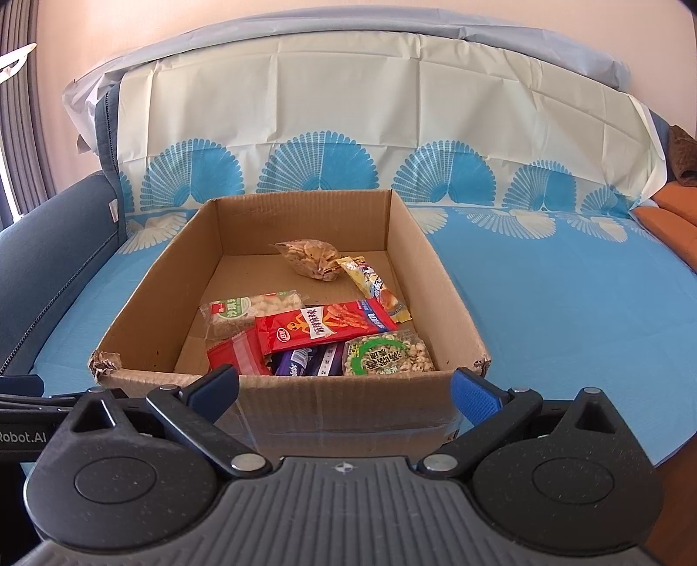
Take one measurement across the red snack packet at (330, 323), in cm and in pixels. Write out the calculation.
Real size ≈ 13.9 cm
Edges: (258, 336), (386, 313)
Apparent size = √((386 - 258)² + (336 - 313)²) = 130 px
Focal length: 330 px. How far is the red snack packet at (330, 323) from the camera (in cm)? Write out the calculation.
Depth = focal length · real size / apparent size = 330 · 13.9 / 130 = 35.3 cm
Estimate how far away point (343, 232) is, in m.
0.486
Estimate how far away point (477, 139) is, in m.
0.666
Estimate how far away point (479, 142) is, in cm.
66.8
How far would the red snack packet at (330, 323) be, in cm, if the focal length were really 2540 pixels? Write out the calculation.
Depth = focal length · real size / apparent size = 2540 · 13.9 / 130 = 271.6 cm
